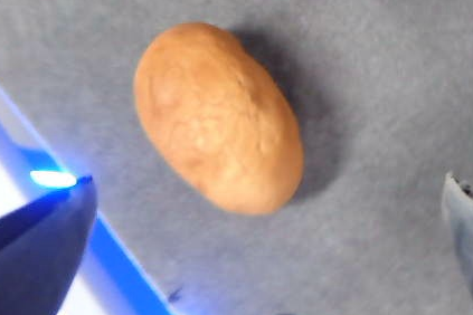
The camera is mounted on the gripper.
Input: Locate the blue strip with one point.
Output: (103, 268)
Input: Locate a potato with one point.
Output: (215, 114)
